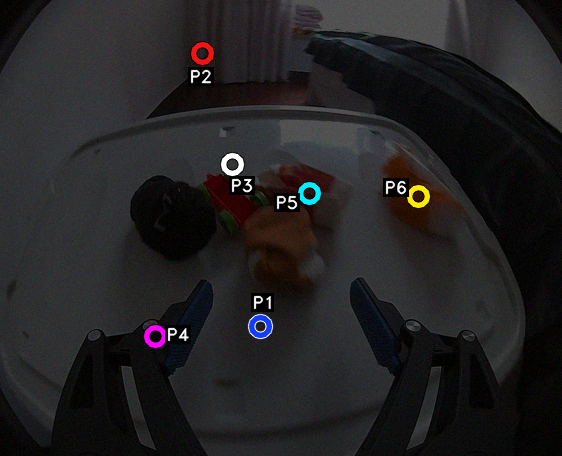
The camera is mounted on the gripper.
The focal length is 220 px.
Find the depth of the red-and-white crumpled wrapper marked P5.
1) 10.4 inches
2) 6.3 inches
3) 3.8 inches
2) 6.3 inches

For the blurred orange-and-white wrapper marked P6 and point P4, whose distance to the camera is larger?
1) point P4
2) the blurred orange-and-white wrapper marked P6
2) the blurred orange-and-white wrapper marked P6

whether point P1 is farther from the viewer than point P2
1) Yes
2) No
2) No

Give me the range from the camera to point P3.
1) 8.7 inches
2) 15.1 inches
1) 8.7 inches

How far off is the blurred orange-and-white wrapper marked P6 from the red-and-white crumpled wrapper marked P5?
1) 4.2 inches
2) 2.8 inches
1) 4.2 inches

